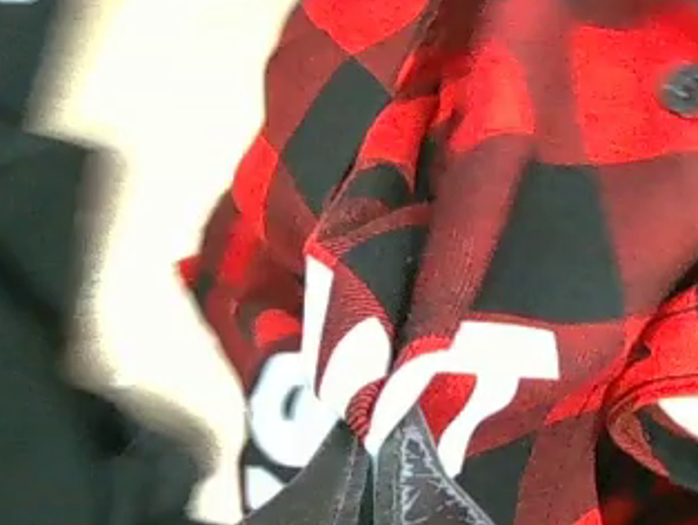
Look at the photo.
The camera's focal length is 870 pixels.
The estimated depth of the surface at (614, 207) from the camera is 17.2 cm.
The distance separating the surface at (203, 410) and the surface at (87, 101) is roughly 16.0 cm.
The image puts the surface at (87, 101) at a depth of 43.3 cm.
Between the surface at (361, 345) and the surface at (165, 154), the one lying at greater depth is the surface at (165, 154).
